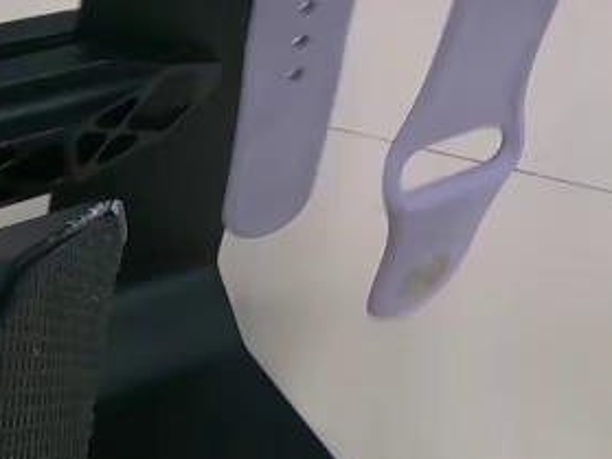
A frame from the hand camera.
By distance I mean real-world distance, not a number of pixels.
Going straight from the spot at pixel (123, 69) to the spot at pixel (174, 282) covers 8.7 cm.
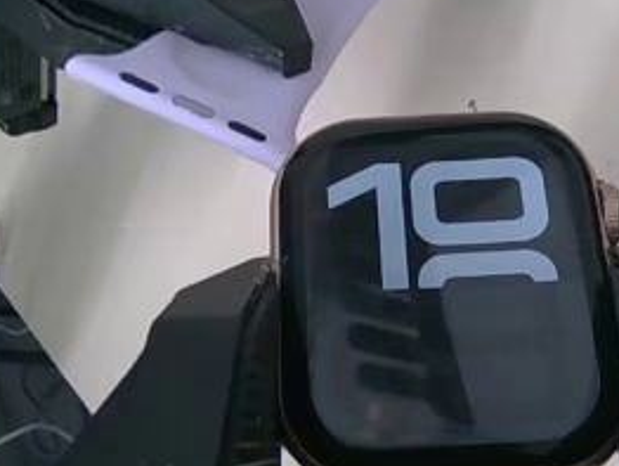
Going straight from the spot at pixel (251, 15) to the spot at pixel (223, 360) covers 6.2 cm.
